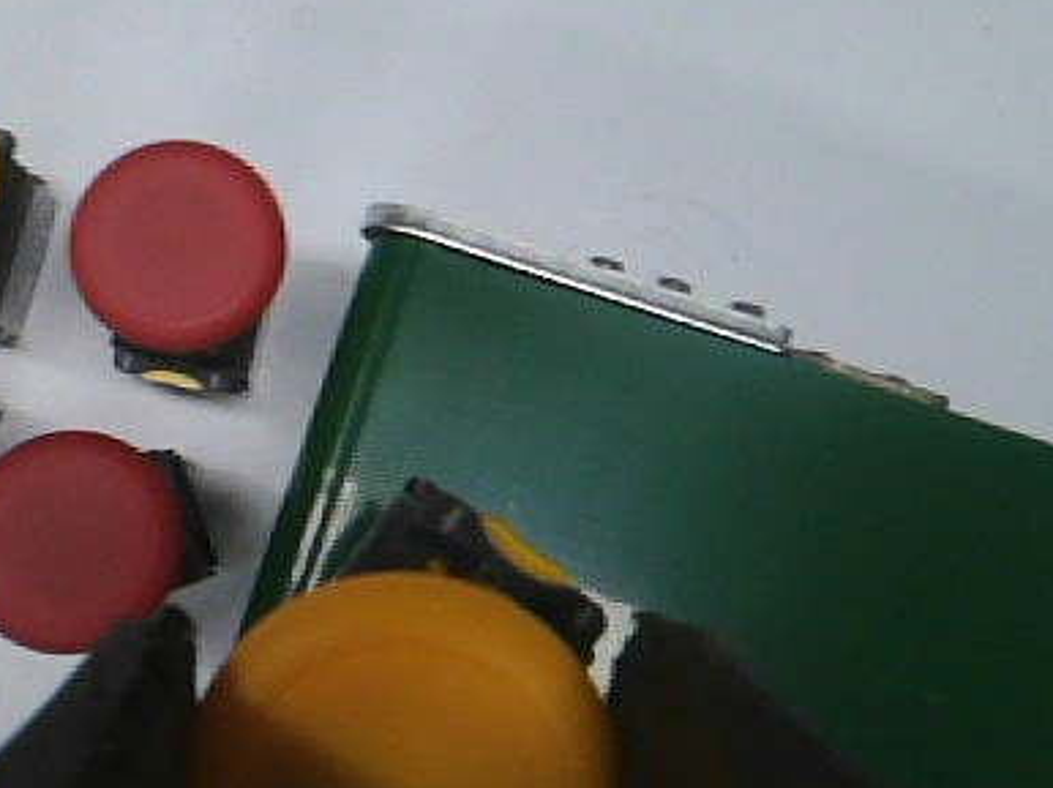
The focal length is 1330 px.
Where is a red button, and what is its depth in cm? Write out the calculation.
Pixel: (175, 233)
Endpoints: (72, 248), (285, 248)
Apparent span = 285 - 72 = 213 px
Real span: about 3.7 cm
Depth = focal length * real span / apparent span = 1330 * 3.7 / 213 = 23.1 cm
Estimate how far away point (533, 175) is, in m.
0.320
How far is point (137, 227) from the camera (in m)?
0.237
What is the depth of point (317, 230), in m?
0.314
